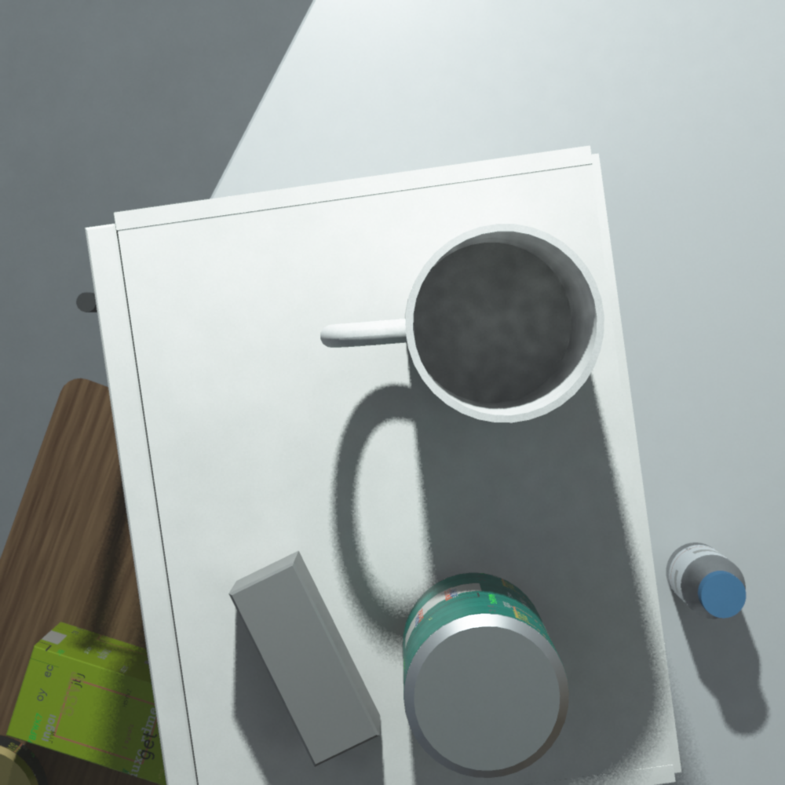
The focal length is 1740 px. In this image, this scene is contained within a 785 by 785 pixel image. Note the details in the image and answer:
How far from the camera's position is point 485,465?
2.654 feet

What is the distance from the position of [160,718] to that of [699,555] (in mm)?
511

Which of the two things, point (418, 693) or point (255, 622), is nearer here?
point (418, 693)

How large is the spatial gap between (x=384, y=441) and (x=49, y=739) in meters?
0.488

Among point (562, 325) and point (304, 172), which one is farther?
point (304, 172)

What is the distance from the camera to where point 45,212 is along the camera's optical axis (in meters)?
1.877

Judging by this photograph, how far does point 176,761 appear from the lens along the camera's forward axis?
0.815 m

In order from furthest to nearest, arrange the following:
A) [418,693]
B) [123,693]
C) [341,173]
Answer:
[341,173], [123,693], [418,693]

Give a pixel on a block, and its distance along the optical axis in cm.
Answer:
[306, 659], 77.2 cm

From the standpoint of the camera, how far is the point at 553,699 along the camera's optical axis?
0.690m

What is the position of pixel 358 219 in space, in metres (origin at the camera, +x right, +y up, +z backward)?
(-0.016, 0.080, -0.804)

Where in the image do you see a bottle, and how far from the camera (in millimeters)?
(706,581), 1160 millimeters

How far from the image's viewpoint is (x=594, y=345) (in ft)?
2.297

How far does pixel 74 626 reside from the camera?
1271mm

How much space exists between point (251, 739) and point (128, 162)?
115.7 centimetres

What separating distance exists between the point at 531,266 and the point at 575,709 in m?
0.208

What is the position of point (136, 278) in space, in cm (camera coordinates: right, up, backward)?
(-11.8, 5.3, -80.6)

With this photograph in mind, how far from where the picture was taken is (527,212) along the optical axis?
804mm

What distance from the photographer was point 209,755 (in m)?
0.815
